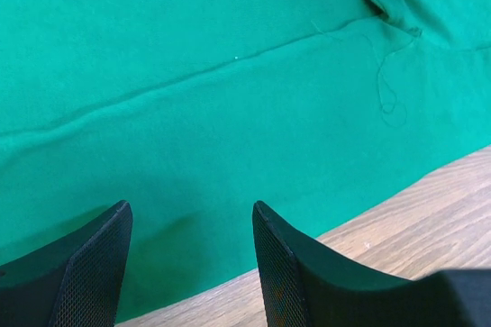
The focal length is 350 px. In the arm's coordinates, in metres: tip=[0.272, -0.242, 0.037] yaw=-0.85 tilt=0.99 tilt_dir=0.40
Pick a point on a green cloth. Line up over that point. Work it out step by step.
Green cloth: pixel (194, 84)
Where the gripper would land: (171, 206)
Error right in the image ≈ 0.011 m
Error up in the image ≈ 0.060 m
Image right, in the arm's axes = (cos(yaw), sin(yaw)) = (cos(-0.85), sin(-0.85)) = (0.660, -0.751)
Image up, in the arm's axes = (-sin(yaw), cos(yaw)) = (0.751, 0.660)
Move = error right · image right + error up · image up = 0.011 · (0.660, -0.751) + 0.060 · (0.751, 0.660) = (0.052, 0.031) m
Target = tip + move = (0.272, -0.242) + (0.052, 0.031) = (0.324, -0.211) m
Length of the move = √(0.052² + 0.031²) = 0.061 m
Already lined up (within 0.02 m)? 0.061 ≥ 0.02, so no
